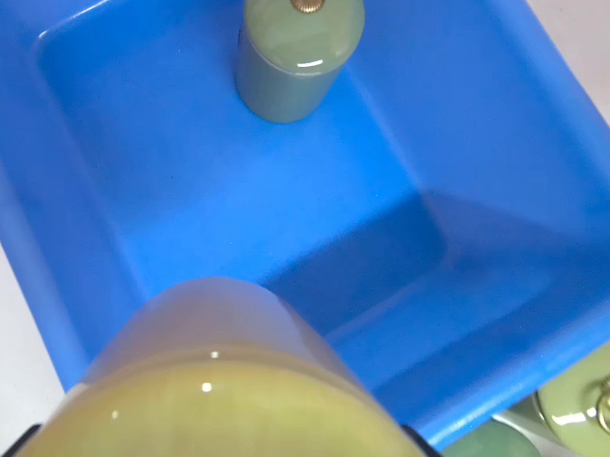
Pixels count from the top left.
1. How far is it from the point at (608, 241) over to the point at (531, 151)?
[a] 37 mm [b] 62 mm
[b]
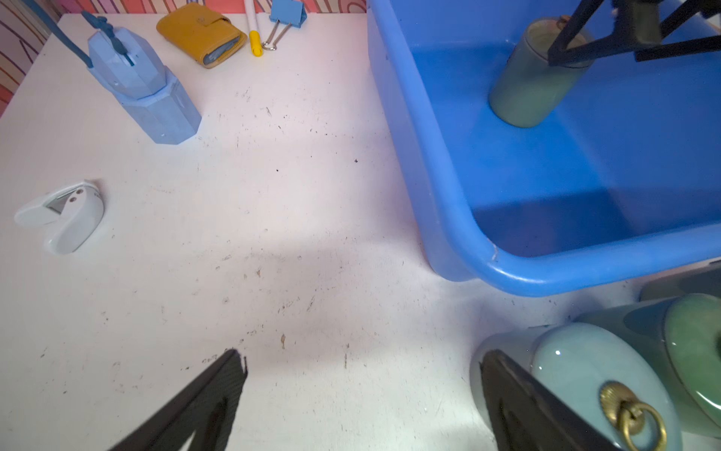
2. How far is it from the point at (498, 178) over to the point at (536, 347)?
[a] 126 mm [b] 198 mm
[b]
